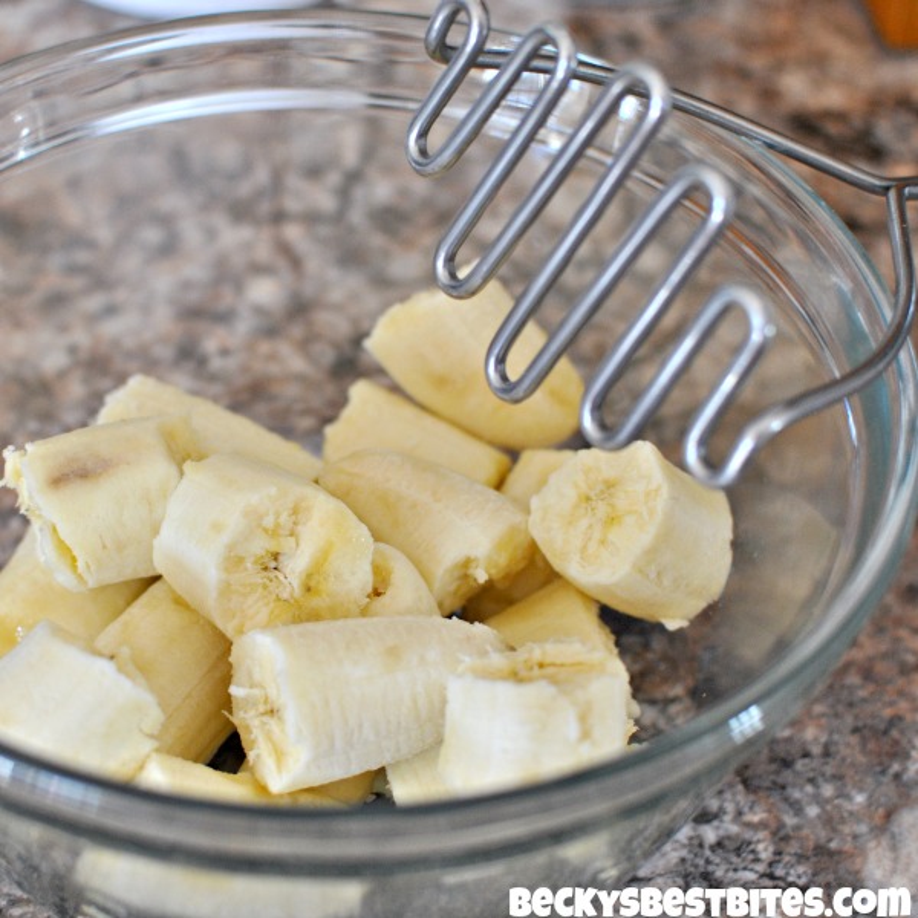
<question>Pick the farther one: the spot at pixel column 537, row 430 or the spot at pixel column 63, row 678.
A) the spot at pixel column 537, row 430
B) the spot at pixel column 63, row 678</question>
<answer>A</answer>
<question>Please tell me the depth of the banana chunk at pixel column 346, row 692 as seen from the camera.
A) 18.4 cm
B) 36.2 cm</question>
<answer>B</answer>
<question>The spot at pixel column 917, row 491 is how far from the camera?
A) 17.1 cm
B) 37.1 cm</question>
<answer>B</answer>
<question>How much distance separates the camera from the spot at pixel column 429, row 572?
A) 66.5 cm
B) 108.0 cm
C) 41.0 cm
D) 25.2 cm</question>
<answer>C</answer>
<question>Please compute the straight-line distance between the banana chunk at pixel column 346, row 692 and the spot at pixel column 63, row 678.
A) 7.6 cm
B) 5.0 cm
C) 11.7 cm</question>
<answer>B</answer>
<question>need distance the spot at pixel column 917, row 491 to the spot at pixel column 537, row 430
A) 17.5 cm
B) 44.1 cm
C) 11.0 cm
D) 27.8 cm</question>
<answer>C</answer>
